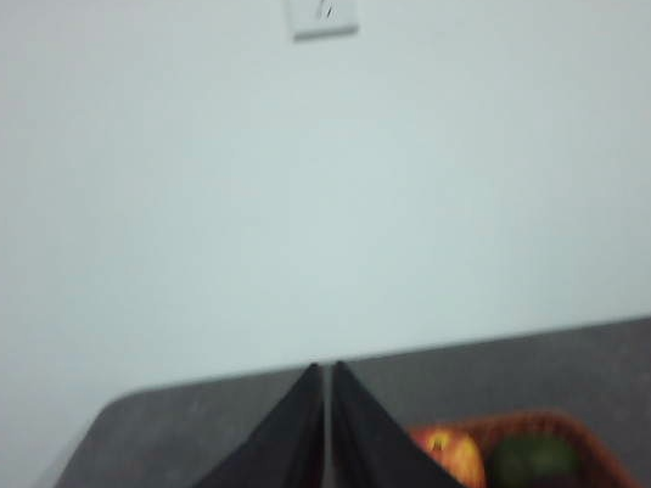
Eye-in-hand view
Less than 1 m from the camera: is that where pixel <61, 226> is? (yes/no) yes
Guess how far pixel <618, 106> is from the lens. 0.768 m.
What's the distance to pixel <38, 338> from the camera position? It's about 0.757 m away.
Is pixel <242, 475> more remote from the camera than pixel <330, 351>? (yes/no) no
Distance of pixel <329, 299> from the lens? Roughly 0.785 m from the viewpoint.
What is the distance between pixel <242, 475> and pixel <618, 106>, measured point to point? Looks like 0.836 m.
